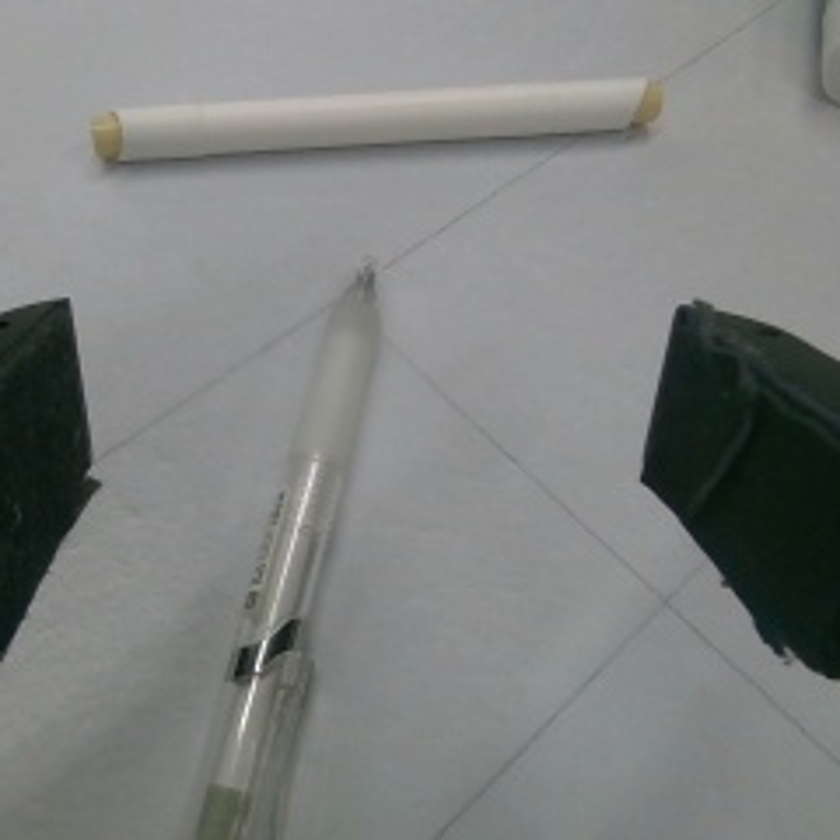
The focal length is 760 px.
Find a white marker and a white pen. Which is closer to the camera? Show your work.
White marker: at (166, 131), depth ≈ 19.1 cm
White pen: at (271, 673), depth ≈ 13.1 cm
Depths: 13.1 < 19.1
Closer: white pen
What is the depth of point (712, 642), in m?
0.136
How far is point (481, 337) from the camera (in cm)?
17.0
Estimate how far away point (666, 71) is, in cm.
21.4
